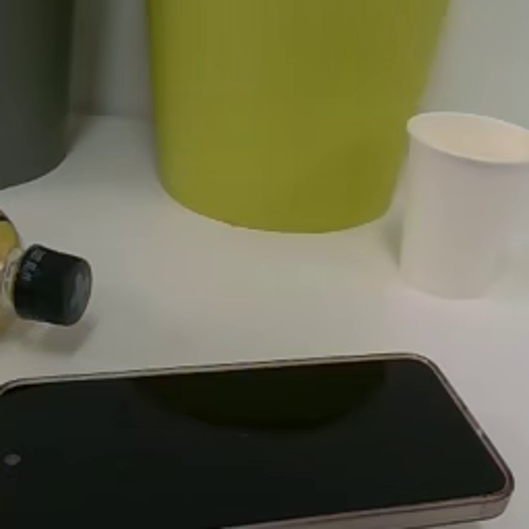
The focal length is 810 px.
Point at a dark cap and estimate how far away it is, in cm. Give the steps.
Location: (44, 286)
Edges: (15, 277), (87, 297)
Span in pixels = √((87 − 15)² + (297 − 277)²) = 75 px
True span ≈ 3.0 cm
Distance from the camera = focal length × true span / span in pixels = 810 × 3.0 / 75 = 32.4 cm
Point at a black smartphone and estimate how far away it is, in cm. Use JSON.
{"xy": [73, 474], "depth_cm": 24.2}
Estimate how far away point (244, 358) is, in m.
0.373
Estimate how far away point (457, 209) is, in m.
0.405
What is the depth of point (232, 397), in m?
0.282
